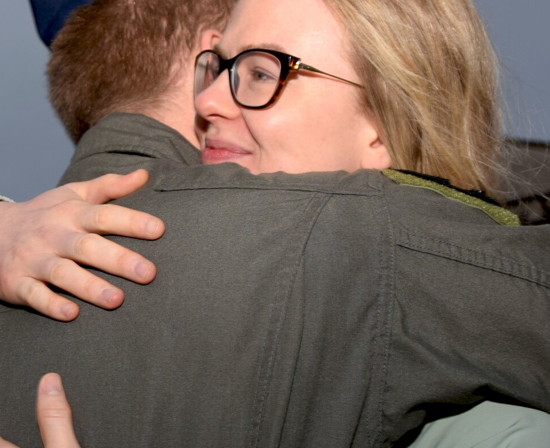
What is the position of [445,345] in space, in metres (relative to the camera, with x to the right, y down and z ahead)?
(0.22, 0.15, 1.17)

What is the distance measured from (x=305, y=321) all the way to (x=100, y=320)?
278 mm

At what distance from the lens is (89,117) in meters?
1.83

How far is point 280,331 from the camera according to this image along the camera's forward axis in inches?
45.0

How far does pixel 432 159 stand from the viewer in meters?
1.66

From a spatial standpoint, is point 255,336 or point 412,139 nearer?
point 255,336

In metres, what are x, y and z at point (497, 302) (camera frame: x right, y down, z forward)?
(0.28, 0.10, 1.17)

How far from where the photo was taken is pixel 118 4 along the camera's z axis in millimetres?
1873

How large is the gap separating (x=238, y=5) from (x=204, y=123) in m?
0.23

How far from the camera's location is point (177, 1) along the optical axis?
1884 mm

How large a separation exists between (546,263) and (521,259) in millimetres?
41

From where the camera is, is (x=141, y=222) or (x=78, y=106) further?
(x=78, y=106)

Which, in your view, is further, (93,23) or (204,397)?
(93,23)

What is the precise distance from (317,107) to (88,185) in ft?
1.49

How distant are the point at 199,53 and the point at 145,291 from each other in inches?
30.6

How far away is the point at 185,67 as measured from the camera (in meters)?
1.83

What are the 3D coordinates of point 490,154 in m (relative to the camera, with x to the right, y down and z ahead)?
(0.40, -0.13, 1.74)

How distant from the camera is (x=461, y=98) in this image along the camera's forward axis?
1.69 m

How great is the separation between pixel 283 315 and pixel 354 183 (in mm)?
237

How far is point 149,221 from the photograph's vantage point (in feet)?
4.05

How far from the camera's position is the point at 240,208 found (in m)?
1.22
